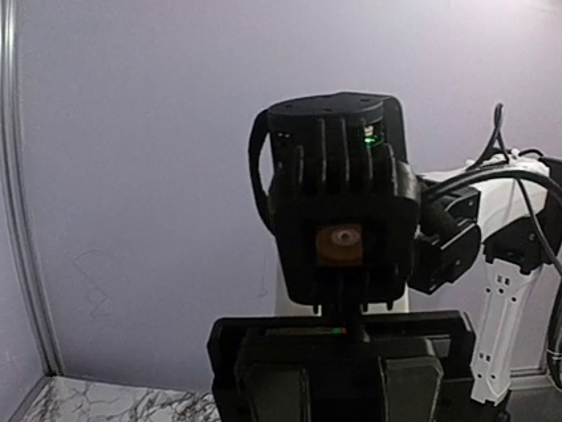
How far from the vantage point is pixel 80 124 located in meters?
0.690

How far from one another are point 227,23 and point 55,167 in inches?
14.89

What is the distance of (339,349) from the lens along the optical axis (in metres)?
0.151

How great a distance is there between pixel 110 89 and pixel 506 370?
703mm

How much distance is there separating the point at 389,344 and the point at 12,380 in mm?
804

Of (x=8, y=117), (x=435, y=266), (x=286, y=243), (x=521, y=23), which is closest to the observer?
(x=286, y=243)

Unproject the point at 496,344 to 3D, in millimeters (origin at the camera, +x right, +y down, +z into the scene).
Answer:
(252, 157, 468)

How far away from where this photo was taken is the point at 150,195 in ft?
2.338

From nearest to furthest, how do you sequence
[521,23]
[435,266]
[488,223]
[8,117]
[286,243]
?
[286,243] → [435,266] → [488,223] → [521,23] → [8,117]

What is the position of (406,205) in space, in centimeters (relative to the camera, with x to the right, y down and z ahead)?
(3.0, -0.2, 10.6)

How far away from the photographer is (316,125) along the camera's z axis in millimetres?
115

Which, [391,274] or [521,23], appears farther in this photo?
[521,23]

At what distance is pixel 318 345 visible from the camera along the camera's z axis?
0.505 feet

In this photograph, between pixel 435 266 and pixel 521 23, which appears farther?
pixel 521 23

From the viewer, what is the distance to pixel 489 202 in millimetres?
330

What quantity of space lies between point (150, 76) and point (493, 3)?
53.9 cm

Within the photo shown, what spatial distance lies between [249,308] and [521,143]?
52.8cm

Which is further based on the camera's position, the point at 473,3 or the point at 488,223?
the point at 473,3

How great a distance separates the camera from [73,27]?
64.7 cm

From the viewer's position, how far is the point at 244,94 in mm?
657

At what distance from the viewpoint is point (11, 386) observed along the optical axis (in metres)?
0.680

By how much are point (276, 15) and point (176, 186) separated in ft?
0.995

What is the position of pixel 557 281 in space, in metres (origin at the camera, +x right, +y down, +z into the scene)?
(0.506, 0.128, 0.707)
